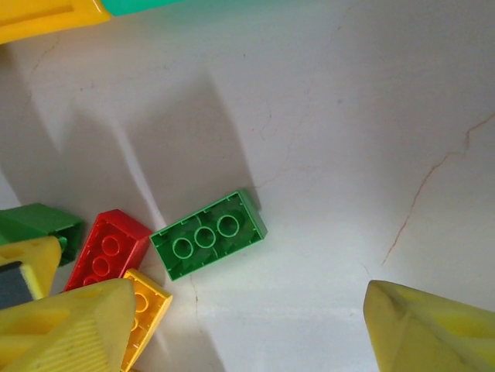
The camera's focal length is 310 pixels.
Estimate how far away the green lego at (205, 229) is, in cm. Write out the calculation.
Physical size ≈ 3.1 cm
Opposite edges: (197, 211), (220, 258)
Apparent size = √((220 - 197)² + (258 - 211)²) = 52 px
Distance from the camera = focal length × physical size / apparent size = 310 × 3.1 / 52 = 18.5 cm
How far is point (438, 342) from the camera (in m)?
0.060
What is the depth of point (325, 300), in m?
0.189
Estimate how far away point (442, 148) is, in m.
0.167
